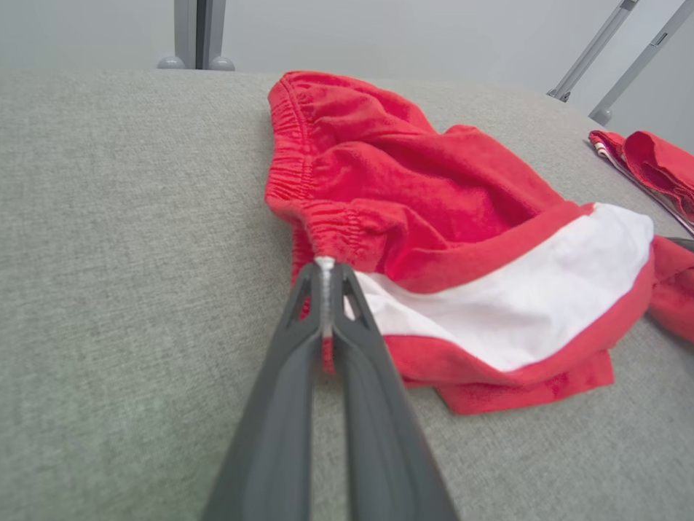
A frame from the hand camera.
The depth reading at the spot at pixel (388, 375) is 7 centimeters.
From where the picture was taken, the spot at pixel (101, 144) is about 17 centimeters away.
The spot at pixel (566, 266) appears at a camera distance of 13 centimeters.
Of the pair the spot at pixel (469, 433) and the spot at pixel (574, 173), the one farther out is the spot at pixel (574, 173).
